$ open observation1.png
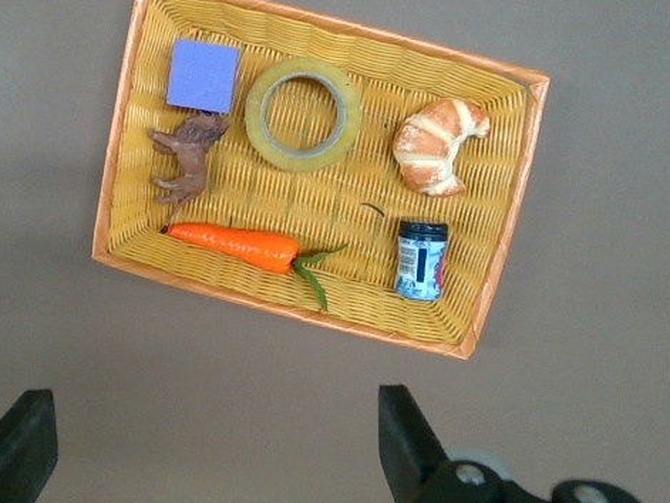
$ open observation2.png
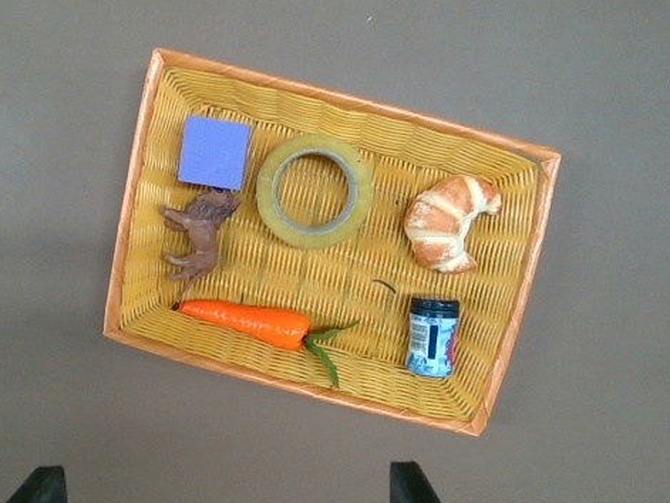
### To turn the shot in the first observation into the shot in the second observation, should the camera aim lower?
no

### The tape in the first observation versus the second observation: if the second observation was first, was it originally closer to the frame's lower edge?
yes

